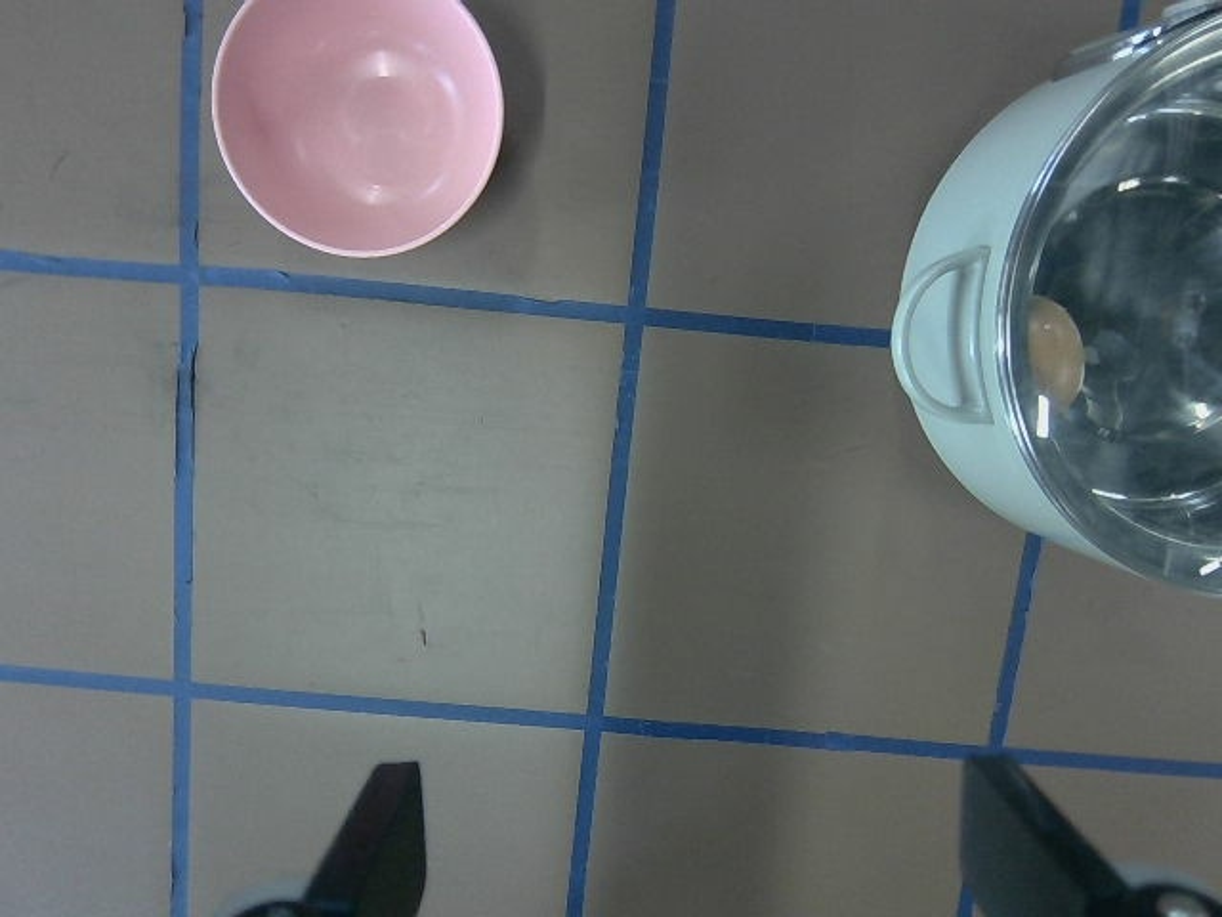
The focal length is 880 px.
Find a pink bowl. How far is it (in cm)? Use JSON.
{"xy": [358, 109], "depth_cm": 45.3}
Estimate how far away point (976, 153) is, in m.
0.42
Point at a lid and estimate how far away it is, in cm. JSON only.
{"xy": [1110, 339], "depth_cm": 44.7}
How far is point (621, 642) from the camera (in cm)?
51.1
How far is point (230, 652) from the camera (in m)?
0.51
